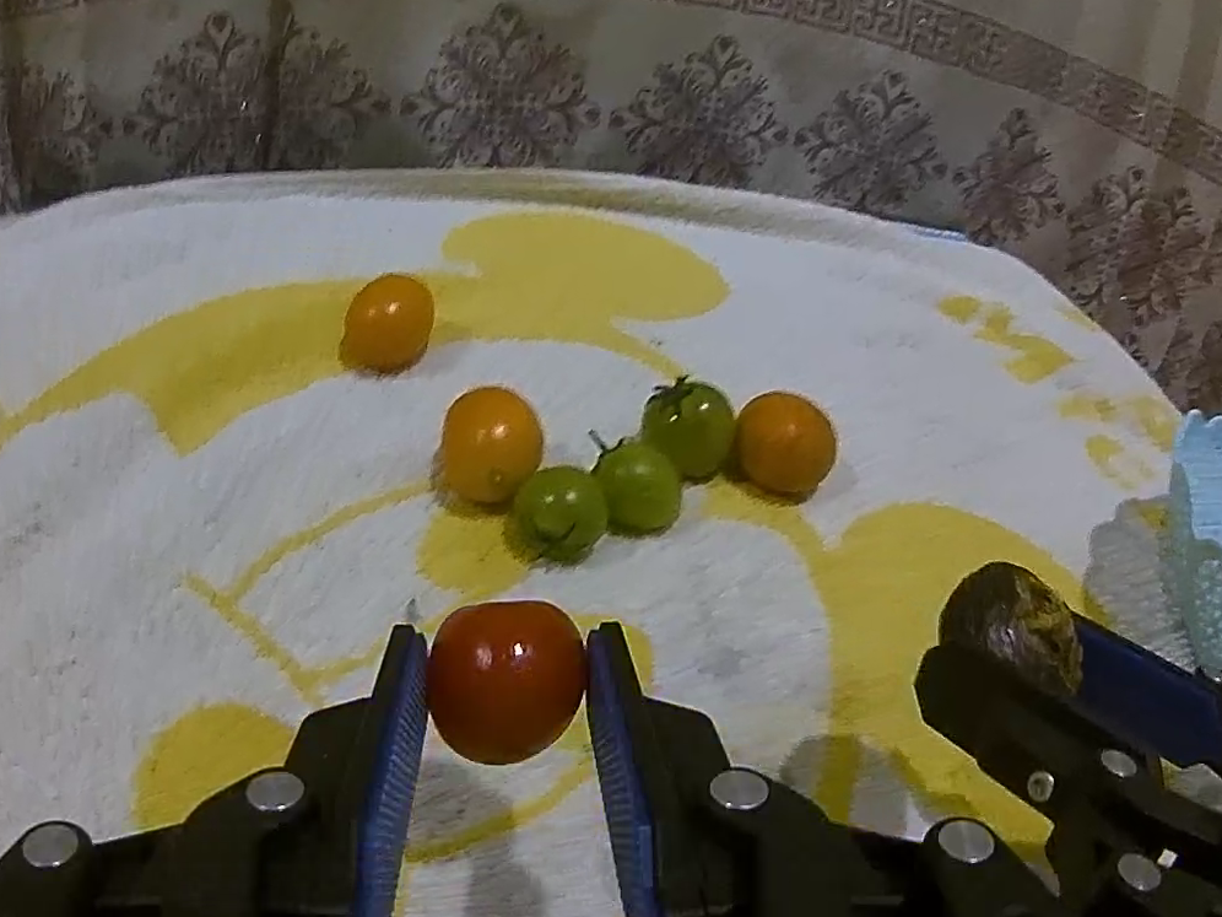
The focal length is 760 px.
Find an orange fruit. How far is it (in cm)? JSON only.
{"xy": [783, 438], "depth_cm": 25.6}
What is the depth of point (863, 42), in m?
0.472
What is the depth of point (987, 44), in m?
0.456
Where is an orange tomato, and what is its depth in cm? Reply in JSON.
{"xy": [388, 322], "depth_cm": 29.2}
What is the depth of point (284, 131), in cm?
47.6
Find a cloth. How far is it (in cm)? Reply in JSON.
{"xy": [81, 516], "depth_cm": 22.2}
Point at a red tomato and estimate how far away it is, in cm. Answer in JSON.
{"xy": [503, 677], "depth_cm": 11.5}
